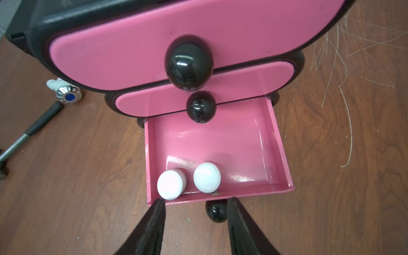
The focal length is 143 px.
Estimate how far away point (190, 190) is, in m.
0.199
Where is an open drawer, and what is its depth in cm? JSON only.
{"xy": [221, 141], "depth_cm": 20.6}
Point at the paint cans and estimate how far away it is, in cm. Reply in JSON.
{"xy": [170, 184], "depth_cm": 17.2}
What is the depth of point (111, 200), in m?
0.224
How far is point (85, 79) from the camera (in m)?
0.101
